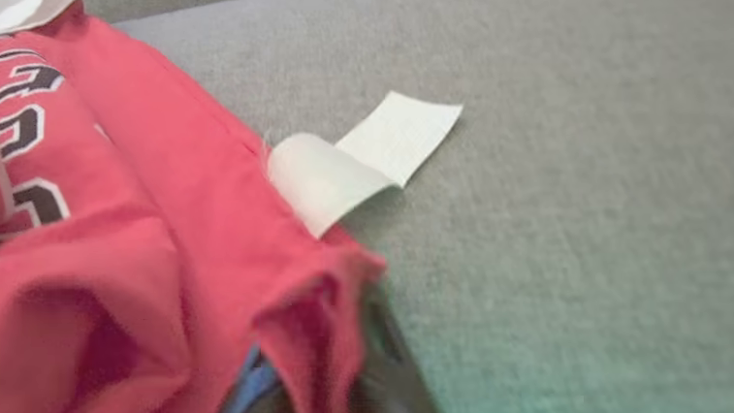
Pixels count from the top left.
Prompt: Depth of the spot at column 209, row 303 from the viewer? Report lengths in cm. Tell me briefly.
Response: Its depth is about 10.2cm.

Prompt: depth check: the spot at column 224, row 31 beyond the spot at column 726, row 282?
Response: yes

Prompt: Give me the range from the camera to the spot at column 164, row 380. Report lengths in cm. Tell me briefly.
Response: It's 8.6cm away.

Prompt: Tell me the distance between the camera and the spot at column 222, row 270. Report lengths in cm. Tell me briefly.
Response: The depth is 10.8cm.

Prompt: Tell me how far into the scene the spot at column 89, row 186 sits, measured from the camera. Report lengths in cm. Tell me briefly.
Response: About 12.1cm from the camera.

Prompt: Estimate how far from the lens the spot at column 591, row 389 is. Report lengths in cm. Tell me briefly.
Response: That's 9.4cm.

